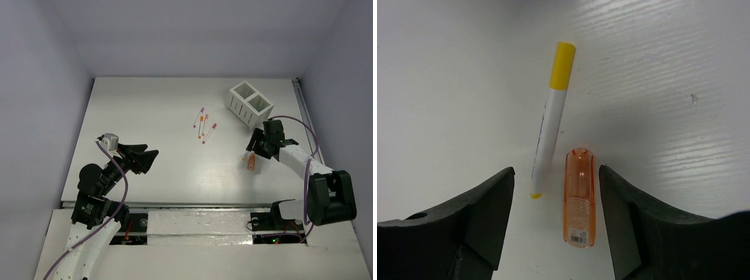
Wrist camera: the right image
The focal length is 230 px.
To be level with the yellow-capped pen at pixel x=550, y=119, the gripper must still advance 4.5 cm.
